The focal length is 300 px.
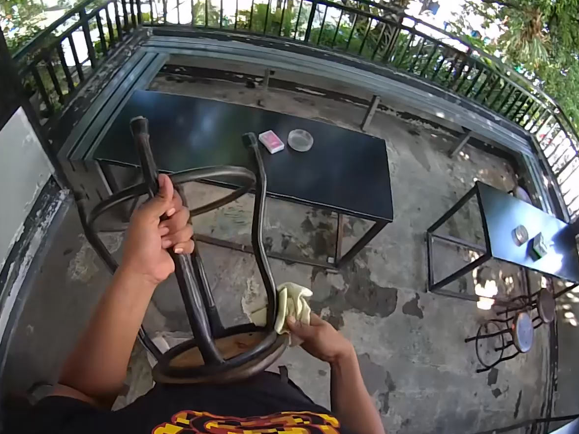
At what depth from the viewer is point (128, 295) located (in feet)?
1.071

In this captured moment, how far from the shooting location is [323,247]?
175.4 cm

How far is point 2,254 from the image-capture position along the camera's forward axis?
962 millimetres

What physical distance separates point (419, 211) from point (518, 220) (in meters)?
0.774

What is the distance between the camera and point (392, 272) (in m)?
1.785

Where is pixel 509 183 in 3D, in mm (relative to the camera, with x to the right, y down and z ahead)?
(2250, -312, 2441)

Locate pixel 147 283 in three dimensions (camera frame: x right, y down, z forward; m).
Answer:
(-0.175, 0.085, 0.345)

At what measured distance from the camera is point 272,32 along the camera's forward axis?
210.2 cm

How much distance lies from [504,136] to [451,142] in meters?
0.607

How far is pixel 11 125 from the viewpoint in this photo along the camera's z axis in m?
0.842

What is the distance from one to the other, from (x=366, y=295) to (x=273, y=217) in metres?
0.724

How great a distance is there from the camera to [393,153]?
232.8 cm

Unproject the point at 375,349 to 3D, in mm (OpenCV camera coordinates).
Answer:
(503, 724, 1524)

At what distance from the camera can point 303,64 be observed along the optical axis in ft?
7.278

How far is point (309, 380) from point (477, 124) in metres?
2.292

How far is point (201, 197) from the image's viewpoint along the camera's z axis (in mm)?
1688

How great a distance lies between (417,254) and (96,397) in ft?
6.451

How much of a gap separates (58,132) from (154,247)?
155.1 cm
